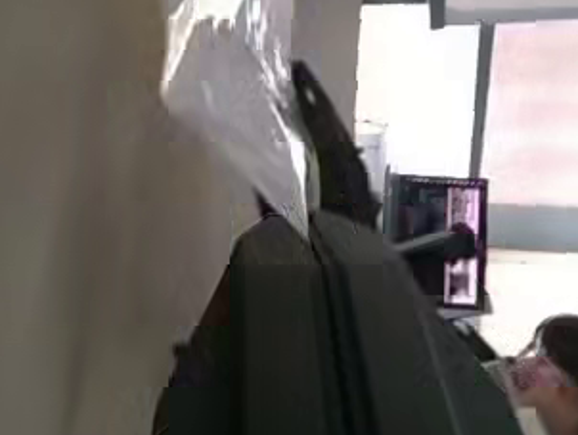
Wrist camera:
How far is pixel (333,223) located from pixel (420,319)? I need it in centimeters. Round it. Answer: 2 cm
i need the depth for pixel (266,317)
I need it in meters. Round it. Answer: 0.07 m
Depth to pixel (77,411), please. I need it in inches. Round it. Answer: 8 in
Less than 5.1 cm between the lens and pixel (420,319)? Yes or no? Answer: no
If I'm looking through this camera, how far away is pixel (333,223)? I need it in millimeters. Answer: 90 mm
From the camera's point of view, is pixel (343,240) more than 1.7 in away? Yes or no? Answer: yes
